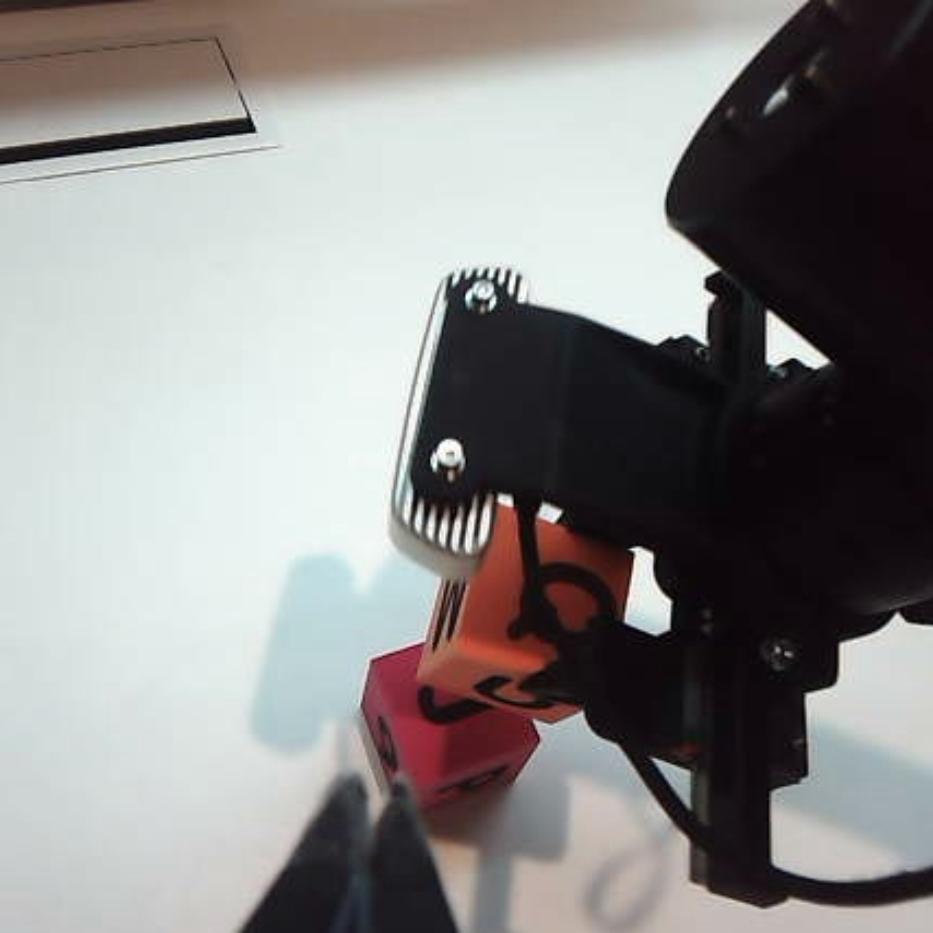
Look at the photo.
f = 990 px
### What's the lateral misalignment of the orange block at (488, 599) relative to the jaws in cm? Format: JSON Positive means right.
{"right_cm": 1.3}

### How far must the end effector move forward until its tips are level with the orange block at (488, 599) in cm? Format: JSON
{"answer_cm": 17.2}

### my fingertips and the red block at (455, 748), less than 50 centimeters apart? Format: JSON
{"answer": true}

